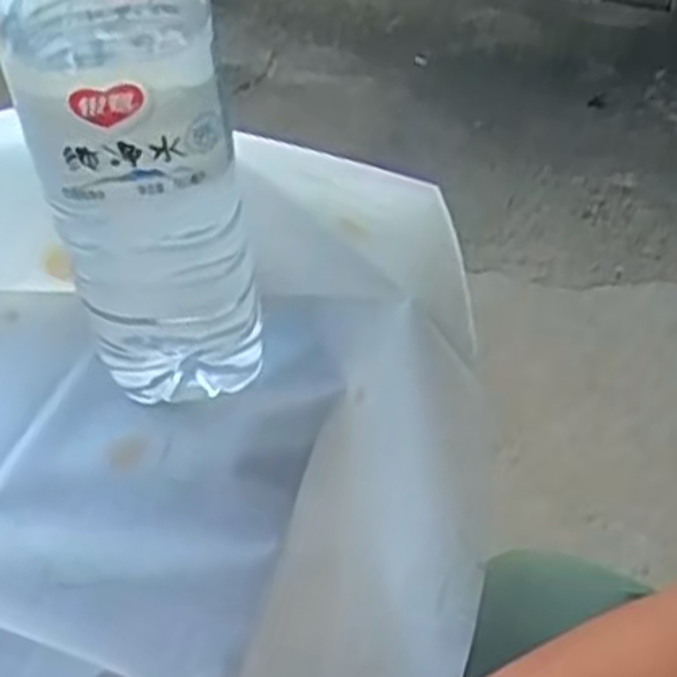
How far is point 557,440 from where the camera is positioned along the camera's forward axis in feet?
3.34

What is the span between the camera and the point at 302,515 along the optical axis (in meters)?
0.37

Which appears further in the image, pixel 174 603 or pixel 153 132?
pixel 174 603

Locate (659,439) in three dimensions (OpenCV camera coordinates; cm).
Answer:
(30.8, 9.7, 102.1)

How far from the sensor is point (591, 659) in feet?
1.03

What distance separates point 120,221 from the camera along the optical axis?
1.105ft

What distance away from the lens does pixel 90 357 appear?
403 mm

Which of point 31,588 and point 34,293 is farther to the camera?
point 34,293

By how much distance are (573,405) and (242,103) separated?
711 mm

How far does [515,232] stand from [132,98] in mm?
1023

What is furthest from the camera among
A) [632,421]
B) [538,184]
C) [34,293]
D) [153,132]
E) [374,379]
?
[538,184]

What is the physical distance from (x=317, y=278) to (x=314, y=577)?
111 mm

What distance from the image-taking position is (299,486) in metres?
0.38

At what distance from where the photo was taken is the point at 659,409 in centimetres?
105.1

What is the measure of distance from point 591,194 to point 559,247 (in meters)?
0.12

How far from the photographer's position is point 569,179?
137.1 centimetres

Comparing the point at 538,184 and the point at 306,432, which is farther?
the point at 538,184

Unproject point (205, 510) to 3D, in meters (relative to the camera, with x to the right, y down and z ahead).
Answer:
(-0.045, 0.059, 0.371)

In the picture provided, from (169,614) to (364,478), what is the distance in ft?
0.26

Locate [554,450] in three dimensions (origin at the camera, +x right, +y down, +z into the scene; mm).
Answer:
(203, 105, 1004)

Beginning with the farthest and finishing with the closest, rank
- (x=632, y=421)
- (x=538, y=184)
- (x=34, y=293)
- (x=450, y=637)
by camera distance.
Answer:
(x=538, y=184), (x=632, y=421), (x=34, y=293), (x=450, y=637)

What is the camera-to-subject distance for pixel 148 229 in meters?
0.34

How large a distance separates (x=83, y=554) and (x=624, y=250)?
40.28 inches
